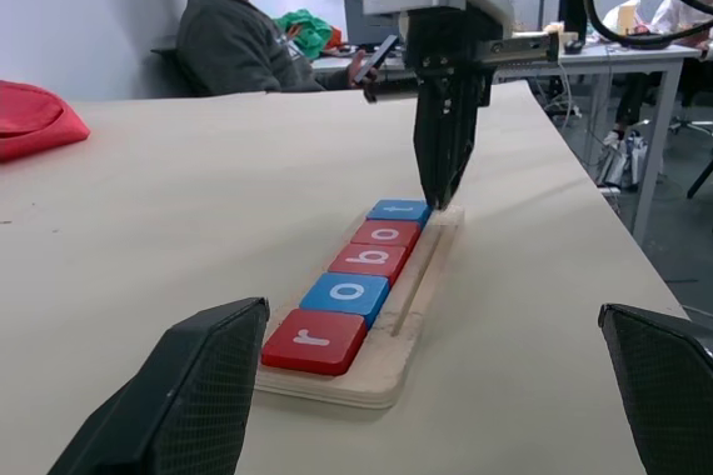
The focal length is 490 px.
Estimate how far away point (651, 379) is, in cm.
8.2
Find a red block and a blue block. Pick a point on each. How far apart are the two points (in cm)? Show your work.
Red block: pixel (315, 341), depth ≈ 18.9 cm
Blue block: pixel (348, 294), depth ≈ 21.9 cm
Gap in the image plane ≈ 2.0 cm
Depth gap = 21.9 − 18.9 = 3.0 cm
Total distance = √(gap in the image plane² + depth gap²) = √(2.0² + 3.0²) = 3.6 cm
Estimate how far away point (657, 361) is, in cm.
8.0
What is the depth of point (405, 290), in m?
0.231
